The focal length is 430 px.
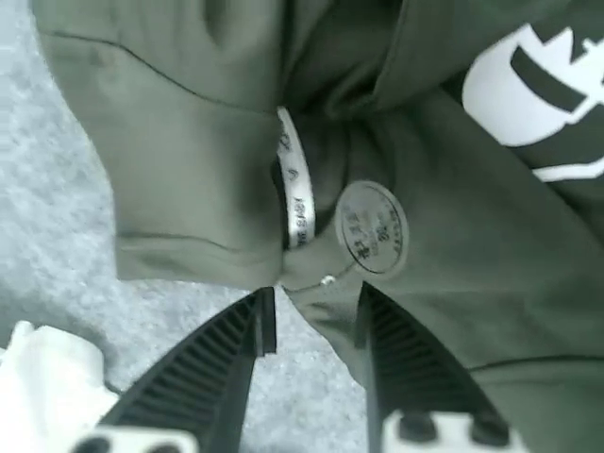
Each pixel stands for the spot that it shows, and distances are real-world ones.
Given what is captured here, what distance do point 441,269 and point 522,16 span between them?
9.2 cm

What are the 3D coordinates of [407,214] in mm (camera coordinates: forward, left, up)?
(167, -42, 5)

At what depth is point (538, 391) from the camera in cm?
17.1

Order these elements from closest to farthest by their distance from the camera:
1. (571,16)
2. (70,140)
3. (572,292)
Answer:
1. (571,16)
2. (572,292)
3. (70,140)

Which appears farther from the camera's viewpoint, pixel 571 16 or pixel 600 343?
pixel 600 343

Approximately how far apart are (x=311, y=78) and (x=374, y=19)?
29mm

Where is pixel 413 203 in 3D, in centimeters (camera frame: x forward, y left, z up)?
(16.5, -4.4, 0.9)

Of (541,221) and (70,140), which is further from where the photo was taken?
(70,140)

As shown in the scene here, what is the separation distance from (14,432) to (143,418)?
0.447ft

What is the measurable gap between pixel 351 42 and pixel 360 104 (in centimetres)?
2.1

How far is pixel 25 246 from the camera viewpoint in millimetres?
196

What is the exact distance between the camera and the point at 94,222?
18.8cm

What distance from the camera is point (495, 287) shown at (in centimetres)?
16.7

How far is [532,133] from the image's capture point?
6.02 inches

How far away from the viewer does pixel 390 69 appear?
145mm

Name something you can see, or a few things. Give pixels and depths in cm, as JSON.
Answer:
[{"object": "round tag", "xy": [370, 229], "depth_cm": 17.0}]

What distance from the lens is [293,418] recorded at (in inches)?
7.48

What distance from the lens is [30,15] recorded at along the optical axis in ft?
0.582
